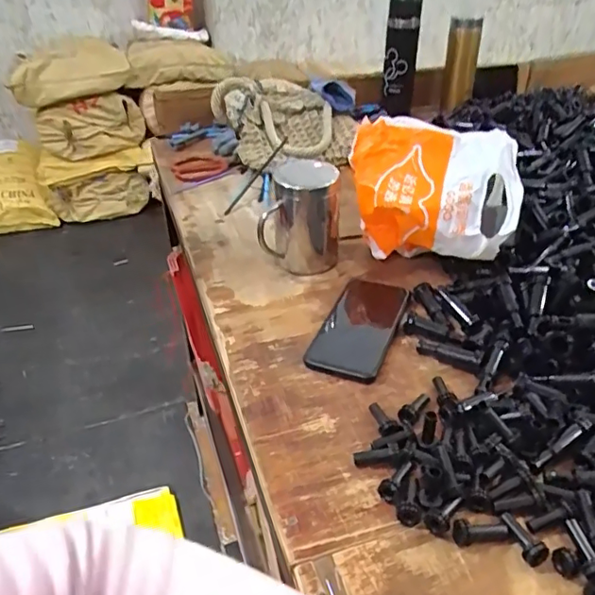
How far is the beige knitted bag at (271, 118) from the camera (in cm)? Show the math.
Endpoints: (212, 114), (332, 114)
Physical span ≈ 21.2 cm
Apparent span = 332 - 212 = 120 px
Focal length ≈ 550 px
Distance from the camera = focal length * physical span / apparent span = 550 * 21.2 / 120 = 97.2 cm
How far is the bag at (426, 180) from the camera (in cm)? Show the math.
Endpoints: (354, 187), (523, 187)
Physical span ≈ 20.4 cm
Apparent span = 523 - 354 = 169 px
Distance from the camera = focal length * physical span / apparent span = 550 * 20.4 / 169 = 66.4 cm
